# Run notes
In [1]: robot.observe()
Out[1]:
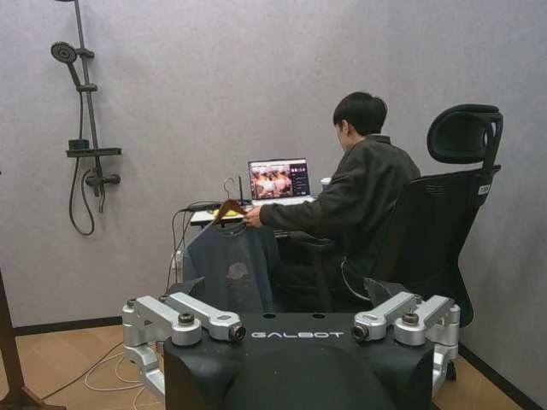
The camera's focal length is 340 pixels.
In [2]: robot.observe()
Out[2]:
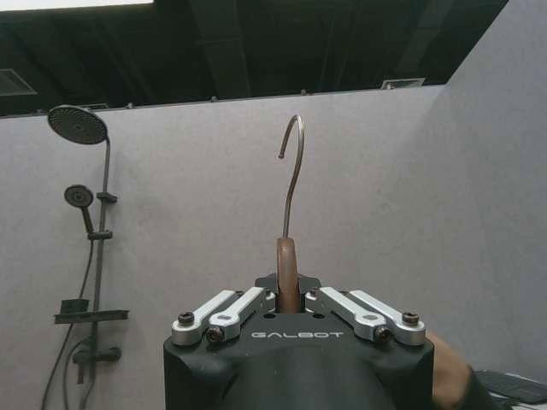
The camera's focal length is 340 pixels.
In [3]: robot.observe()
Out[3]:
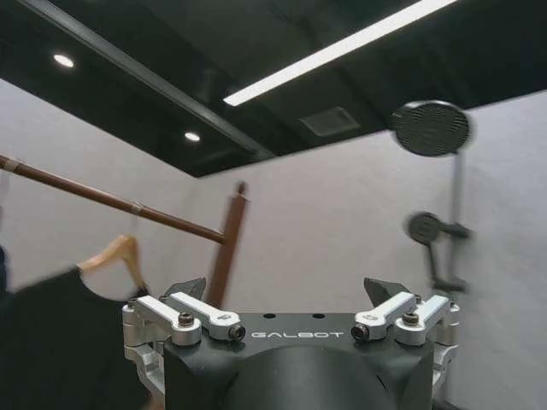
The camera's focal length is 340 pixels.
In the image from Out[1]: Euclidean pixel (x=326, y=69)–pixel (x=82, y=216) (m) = 1.76
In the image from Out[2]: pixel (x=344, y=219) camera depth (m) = 1.62
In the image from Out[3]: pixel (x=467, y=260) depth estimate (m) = 0.77
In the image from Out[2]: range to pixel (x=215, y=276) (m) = 1.55
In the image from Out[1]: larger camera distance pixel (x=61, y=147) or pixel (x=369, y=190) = pixel (x=61, y=147)
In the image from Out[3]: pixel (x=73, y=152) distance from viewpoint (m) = 1.39
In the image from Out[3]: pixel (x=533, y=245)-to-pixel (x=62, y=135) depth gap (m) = 0.67
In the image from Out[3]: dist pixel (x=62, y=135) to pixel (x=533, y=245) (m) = 1.61
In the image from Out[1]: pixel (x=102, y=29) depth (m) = 1.90
